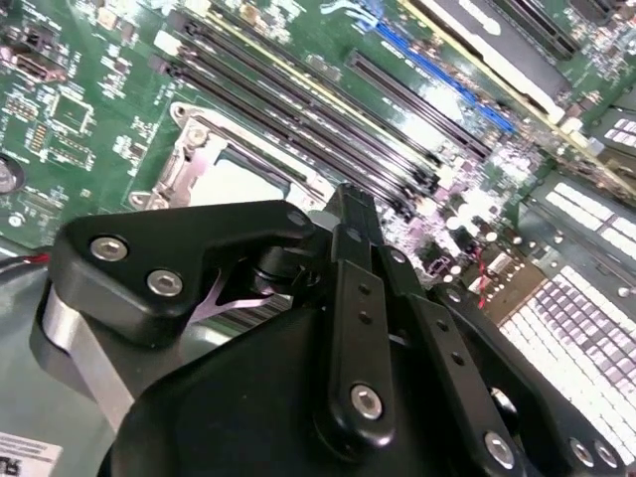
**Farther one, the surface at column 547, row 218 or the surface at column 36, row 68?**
the surface at column 547, row 218

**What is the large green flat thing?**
A computer circuit board

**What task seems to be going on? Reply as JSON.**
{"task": "robot gripper working on a computer motherboard"}

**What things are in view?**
A black robotic gripper, a green circuit board with slots and a socket, a blue cable, a metal case and a white label are in view.

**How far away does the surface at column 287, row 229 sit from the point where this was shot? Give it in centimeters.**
11.0 cm

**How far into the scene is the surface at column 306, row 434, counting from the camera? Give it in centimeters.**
6.3 cm

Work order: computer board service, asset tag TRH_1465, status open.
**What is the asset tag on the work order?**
The asset tag is TRH_1465.

